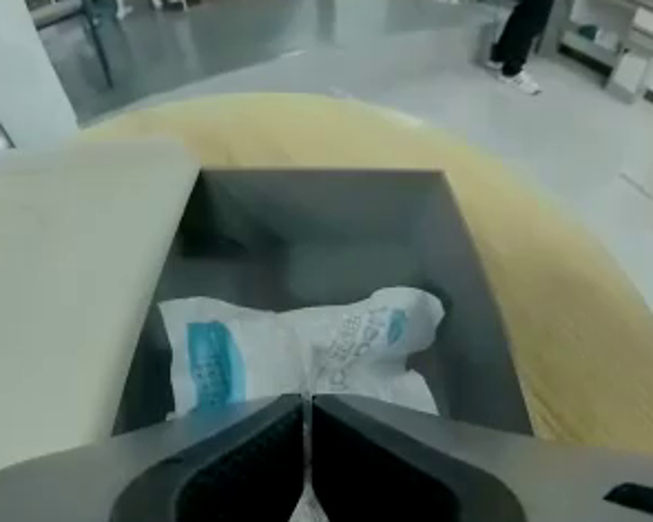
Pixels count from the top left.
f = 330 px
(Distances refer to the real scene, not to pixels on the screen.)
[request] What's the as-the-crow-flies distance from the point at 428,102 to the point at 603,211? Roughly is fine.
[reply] 3 feet
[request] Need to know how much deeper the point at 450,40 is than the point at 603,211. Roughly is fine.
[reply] 2 feet
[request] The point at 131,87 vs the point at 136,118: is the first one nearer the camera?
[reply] no
